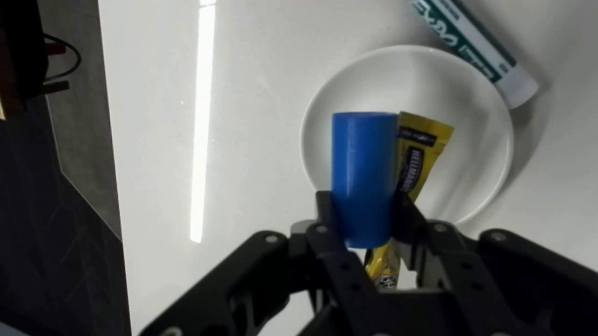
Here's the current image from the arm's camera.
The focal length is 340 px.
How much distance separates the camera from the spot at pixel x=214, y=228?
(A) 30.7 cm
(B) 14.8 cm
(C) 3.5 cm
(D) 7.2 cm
A
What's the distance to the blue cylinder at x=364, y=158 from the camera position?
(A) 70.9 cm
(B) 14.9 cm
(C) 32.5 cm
B
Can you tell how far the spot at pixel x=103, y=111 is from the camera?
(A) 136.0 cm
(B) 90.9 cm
A
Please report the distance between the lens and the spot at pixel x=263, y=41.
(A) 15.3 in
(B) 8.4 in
B
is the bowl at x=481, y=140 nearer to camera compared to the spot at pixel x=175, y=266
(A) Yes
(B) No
A
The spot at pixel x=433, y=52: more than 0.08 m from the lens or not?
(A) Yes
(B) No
A
